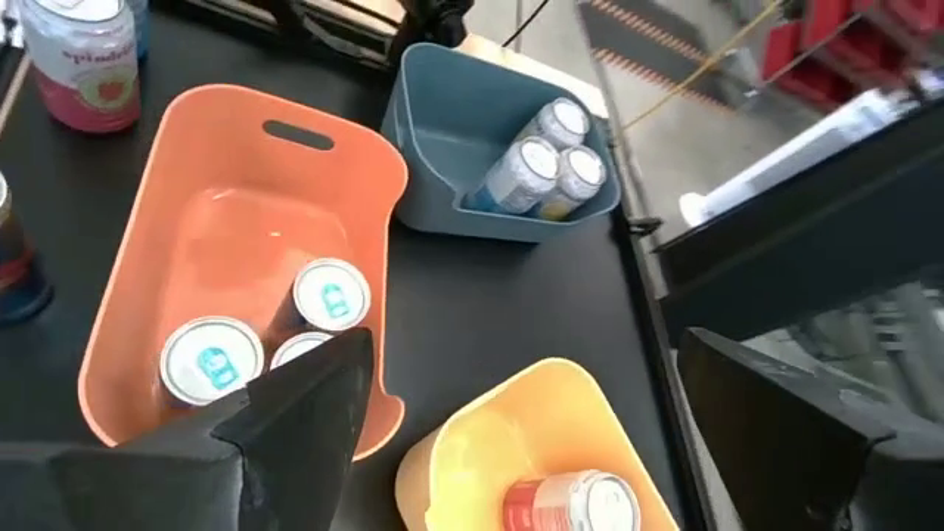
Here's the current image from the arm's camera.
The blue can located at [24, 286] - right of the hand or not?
no
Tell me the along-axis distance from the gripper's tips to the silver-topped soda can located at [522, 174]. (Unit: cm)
41.8 cm
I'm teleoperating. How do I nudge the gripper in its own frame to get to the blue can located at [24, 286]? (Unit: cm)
left 30.4 cm; down 6.5 cm; forward 18.9 cm
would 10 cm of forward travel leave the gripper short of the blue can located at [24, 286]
yes
